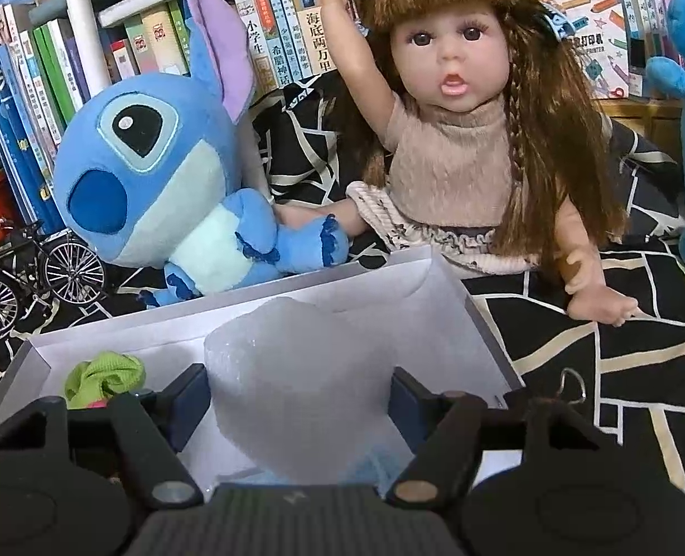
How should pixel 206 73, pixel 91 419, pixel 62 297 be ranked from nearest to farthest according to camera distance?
pixel 91 419 → pixel 206 73 → pixel 62 297

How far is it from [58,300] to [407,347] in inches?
12.91

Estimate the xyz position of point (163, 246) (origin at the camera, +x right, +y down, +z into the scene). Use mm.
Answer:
(-114, -20, 248)

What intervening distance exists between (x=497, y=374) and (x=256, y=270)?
0.16 m

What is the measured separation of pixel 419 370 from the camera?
21.1 cm

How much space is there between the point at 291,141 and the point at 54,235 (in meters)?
0.23

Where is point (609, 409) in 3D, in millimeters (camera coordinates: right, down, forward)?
(138, 66, 173)

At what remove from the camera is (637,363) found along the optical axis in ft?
0.62

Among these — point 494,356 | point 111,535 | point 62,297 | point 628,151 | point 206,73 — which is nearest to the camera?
point 111,535

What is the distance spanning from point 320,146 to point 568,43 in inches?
7.97

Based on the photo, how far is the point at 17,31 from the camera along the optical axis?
0.23 meters

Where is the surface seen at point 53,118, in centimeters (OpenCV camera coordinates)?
(-26.2, -14.9, 29.5)

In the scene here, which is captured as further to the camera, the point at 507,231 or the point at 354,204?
the point at 354,204

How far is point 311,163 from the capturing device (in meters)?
0.33

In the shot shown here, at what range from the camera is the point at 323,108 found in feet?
0.97

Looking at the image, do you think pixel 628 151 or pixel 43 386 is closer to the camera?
pixel 43 386

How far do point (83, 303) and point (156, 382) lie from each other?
0.564 feet

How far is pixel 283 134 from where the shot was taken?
12.55 inches

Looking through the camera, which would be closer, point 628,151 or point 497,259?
point 497,259

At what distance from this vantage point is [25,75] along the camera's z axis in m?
0.26

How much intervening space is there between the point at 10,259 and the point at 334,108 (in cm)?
33.7

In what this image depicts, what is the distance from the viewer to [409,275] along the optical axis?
0.842 feet

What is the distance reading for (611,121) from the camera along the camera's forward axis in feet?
0.91
